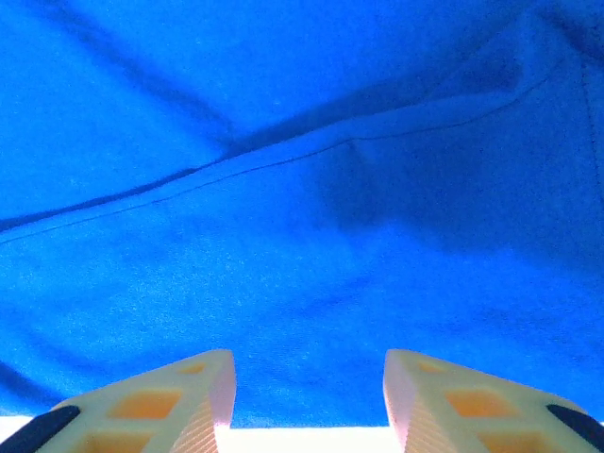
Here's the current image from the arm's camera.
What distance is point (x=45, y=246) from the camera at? Its depth is about 19.3 centimetres.
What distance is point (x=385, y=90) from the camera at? Its depth is about 13.5 centimetres.
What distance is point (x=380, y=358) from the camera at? Its depth is about 14.3 centimetres.
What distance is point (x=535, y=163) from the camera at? Its depth is about 12.2 centimetres.
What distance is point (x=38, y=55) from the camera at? Its depth is about 18.5 centimetres.
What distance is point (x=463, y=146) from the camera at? Its depth is about 12.5 centimetres.
